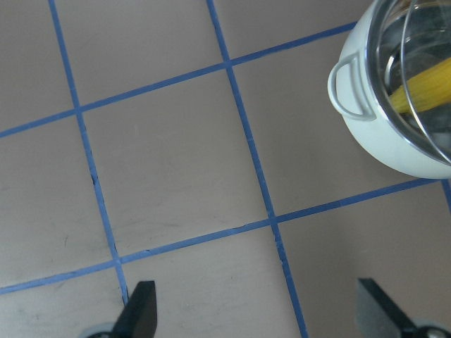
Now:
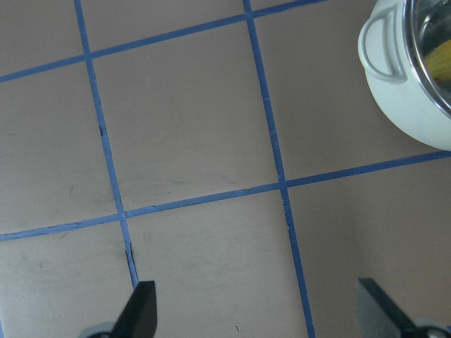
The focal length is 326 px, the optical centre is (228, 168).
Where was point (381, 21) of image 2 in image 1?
[347, 66]
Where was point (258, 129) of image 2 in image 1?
[245, 168]
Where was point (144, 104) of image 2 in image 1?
[134, 151]
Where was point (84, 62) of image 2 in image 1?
[74, 116]
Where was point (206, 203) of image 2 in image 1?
[199, 243]
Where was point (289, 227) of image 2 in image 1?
[282, 263]
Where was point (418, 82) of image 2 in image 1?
[386, 119]
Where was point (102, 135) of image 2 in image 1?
[94, 184]
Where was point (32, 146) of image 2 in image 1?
[27, 198]
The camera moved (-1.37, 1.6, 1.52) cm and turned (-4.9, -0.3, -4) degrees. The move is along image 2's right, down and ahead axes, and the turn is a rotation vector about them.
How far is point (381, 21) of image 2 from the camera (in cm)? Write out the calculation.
In image 1: (347, 66)
Lens distortion: small
With the camera's turn undone = (347, 66) rotated by (4.9, 0.3, 4) degrees = (361, 43)
Shift in y = 43 - 21 = 22 px
Pixels from centre = 43 - 168 = -125 px
Depth = (focal length * move down - pixels from centre * move ahead) / shift = (326 * 1.6 - (-125) * 1.52) / 22 = (521.6 - (-190)) / 22 = 711.6 / 22 = 32.3 cm
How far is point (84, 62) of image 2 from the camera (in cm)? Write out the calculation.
In image 1: (74, 116)
Lens distortion: small
With the camera's turn undone = (74, 116) rotated by (4.9, 0.3, 4) degrees = (78, 76)
Shift in y = 76 - 62 = 14 px
Pixels from centre = 76 - 168 = -92 px
Depth = (focal length * move down - pixels from centre * move ahead) / shift = (326 * 1.6 - (-92) * 1.52) / 14 = (521.6 - (-139.84)) / 14 = 661.44 / 14 = 47.2 cm
